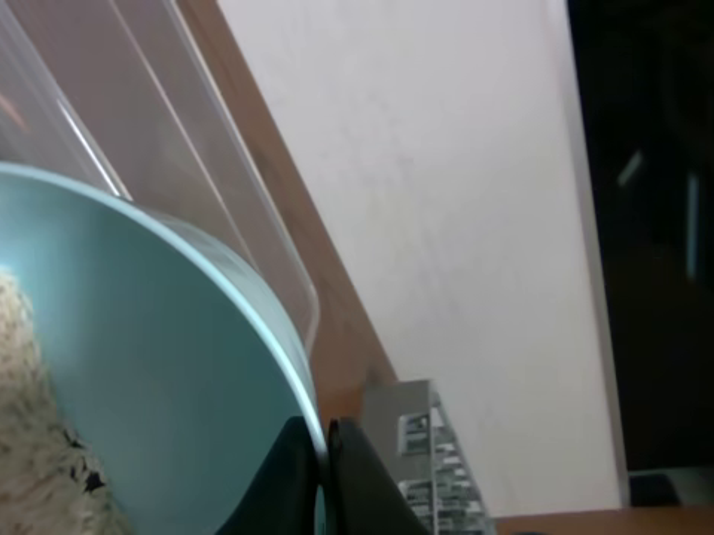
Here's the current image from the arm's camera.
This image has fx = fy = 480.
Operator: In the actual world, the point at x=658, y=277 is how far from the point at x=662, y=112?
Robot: 30.1 centimetres
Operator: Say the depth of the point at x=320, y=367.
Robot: 59.3 centimetres
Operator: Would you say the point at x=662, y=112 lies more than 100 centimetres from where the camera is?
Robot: no
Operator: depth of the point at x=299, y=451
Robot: 7.5 centimetres
